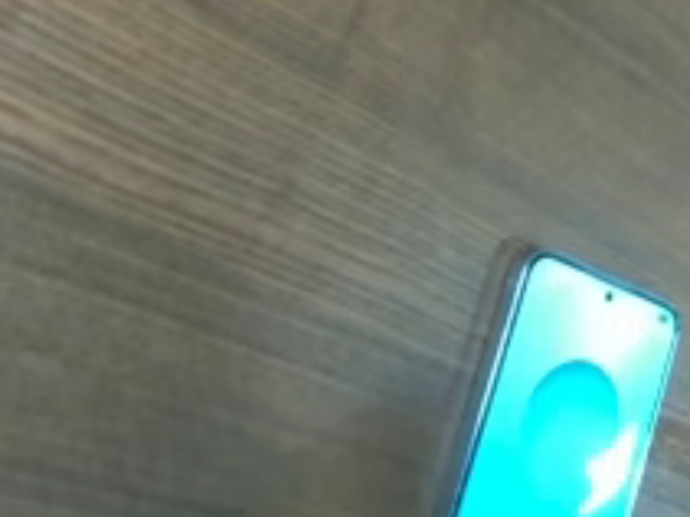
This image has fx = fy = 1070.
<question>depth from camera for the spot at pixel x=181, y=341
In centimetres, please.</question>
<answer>Approx. 25.5 cm.</answer>
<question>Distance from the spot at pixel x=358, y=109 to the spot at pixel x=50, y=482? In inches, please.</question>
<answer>Approx. 4.5 in.</answer>
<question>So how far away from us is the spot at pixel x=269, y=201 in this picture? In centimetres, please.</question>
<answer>Approx. 26.3 cm.</answer>
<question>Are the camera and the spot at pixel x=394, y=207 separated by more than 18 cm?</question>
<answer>Yep.</answer>
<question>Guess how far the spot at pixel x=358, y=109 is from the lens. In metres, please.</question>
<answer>Approx. 0.275 m.</answer>
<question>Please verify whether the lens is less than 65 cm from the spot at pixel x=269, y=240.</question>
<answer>Yep.</answer>
